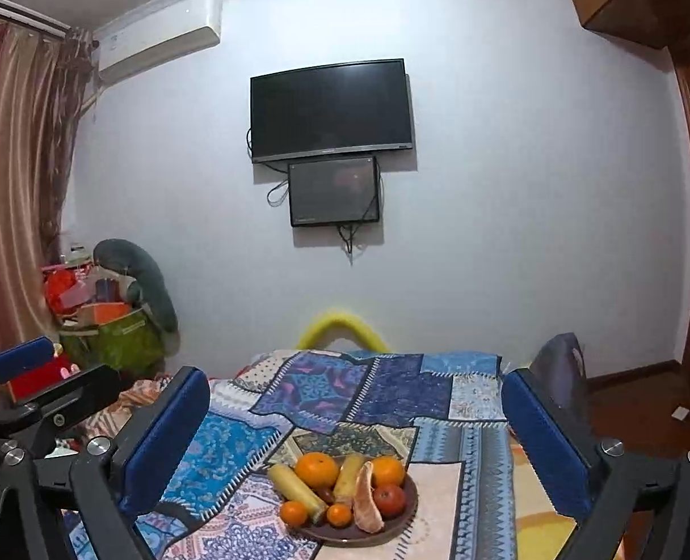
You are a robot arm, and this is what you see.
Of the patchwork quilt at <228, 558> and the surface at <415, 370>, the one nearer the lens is the patchwork quilt at <228, 558>.
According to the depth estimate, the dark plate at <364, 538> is 355 mm from the camera.
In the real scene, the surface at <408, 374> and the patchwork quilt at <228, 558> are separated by 582 mm, point to point.
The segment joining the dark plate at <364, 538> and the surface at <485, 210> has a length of 1419 mm.
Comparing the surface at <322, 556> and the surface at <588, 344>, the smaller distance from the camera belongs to the surface at <322, 556>.
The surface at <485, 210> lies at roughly 1469 mm from the camera.
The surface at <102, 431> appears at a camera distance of 776 mm.
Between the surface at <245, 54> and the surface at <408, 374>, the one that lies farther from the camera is the surface at <245, 54>.
